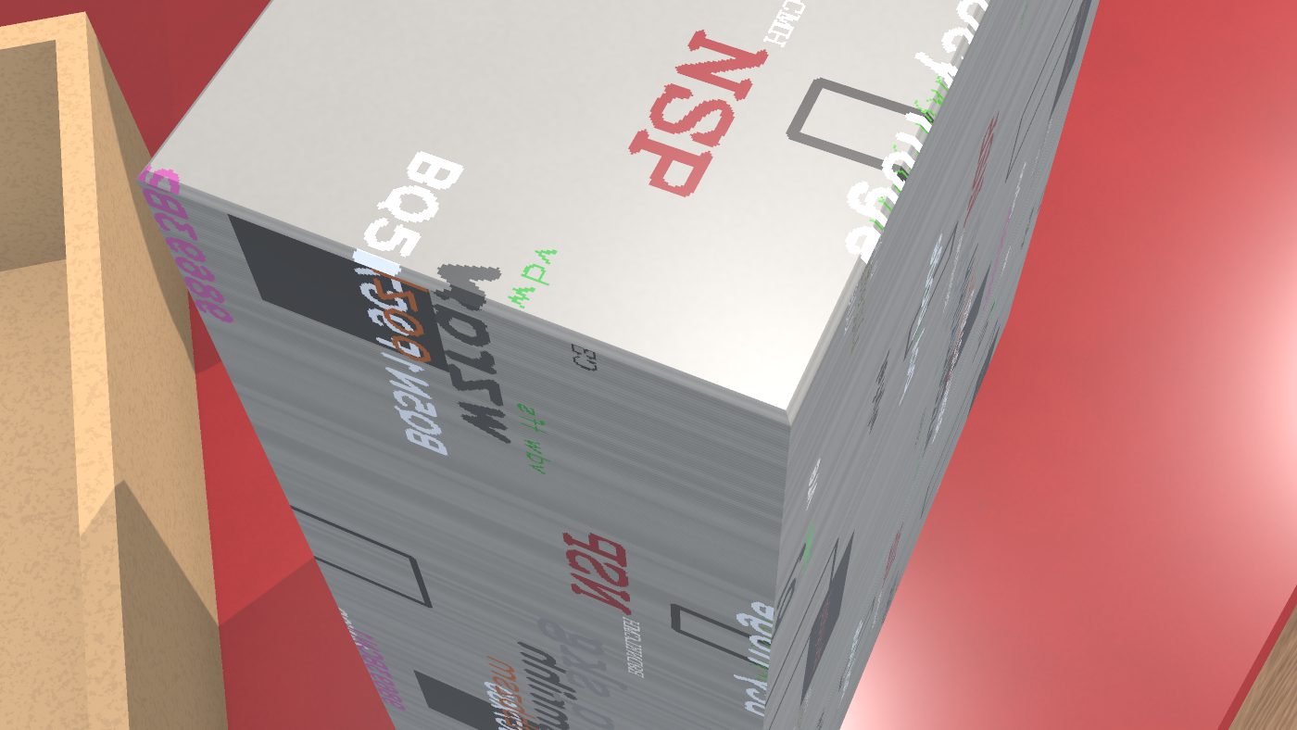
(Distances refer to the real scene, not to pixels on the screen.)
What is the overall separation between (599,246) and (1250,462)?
0.876 feet

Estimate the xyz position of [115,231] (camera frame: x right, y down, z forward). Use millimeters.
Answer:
(-106, -27, 335)

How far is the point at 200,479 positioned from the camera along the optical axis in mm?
372

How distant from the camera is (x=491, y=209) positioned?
14.7cm

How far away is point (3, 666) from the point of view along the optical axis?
352 mm

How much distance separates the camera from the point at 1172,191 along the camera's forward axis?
411 mm

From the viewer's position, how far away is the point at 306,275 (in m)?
0.152

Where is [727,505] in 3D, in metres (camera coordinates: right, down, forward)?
(0.007, 0.013, 0.154)

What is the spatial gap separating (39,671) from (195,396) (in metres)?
0.070

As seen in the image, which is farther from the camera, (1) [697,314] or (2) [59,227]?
(2) [59,227]

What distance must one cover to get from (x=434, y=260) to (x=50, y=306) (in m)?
0.282

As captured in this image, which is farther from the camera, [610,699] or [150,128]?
[150,128]

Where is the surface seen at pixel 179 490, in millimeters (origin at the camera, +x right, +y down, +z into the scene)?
(-96, 26, 346)

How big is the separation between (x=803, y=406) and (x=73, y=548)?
0.268 metres

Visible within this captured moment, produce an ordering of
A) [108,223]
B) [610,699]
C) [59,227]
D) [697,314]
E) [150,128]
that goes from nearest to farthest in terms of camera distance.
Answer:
[697,314] → [610,699] → [108,223] → [59,227] → [150,128]

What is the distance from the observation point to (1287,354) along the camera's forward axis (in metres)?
0.386

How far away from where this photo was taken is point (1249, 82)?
427mm

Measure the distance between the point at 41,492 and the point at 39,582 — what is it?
0.022 metres

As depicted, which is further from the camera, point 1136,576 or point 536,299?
point 1136,576

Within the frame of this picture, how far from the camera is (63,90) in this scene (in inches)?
13.33

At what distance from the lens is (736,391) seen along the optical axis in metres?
0.137

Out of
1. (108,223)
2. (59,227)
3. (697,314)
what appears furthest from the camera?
(59,227)

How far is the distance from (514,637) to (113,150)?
184mm
